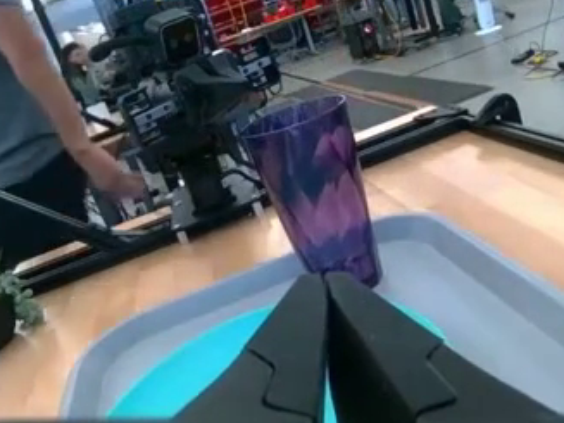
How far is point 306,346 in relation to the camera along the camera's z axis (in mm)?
74

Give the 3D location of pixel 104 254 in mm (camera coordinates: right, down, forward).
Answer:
(-237, 57, 739)

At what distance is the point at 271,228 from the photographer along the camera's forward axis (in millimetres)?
672

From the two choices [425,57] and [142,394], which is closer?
[142,394]

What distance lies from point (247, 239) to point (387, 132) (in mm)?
290

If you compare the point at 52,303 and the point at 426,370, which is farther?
the point at 52,303

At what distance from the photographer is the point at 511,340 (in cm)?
35.6

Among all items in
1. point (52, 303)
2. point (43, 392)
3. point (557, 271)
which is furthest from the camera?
point (52, 303)

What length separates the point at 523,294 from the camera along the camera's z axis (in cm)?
37.8

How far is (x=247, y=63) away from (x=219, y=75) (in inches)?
2.01

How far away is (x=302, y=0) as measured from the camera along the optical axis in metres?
5.310

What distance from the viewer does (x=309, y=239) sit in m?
0.450

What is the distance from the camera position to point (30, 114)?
122.5cm

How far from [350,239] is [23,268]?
1.788 feet

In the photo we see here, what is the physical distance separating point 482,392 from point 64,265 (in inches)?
29.68

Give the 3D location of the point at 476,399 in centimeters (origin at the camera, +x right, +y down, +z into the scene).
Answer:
(2.1, 2.0, 6.0)

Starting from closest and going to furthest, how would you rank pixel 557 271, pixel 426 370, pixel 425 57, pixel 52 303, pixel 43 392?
pixel 426 370
pixel 557 271
pixel 43 392
pixel 52 303
pixel 425 57

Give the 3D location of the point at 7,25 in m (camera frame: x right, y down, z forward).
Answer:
(-0.532, -0.361, 1.065)

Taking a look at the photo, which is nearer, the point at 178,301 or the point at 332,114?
the point at 332,114

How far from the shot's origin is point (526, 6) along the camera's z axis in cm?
485.5

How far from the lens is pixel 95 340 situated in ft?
1.657

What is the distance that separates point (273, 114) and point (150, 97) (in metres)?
0.167

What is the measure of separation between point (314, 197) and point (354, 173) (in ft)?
0.129
